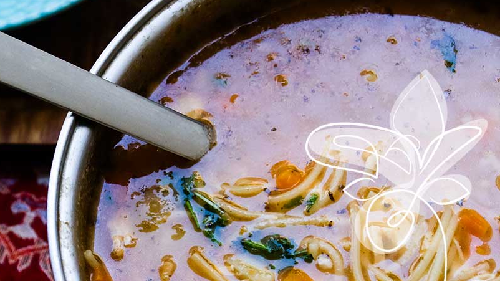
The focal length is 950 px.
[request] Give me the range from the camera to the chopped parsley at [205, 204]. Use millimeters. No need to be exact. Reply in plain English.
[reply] About 393 millimeters from the camera.
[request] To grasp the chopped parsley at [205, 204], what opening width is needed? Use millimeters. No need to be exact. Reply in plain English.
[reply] Looks like 12 millimeters.
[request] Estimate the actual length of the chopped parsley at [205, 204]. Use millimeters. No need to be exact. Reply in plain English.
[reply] 31 millimeters end to end.
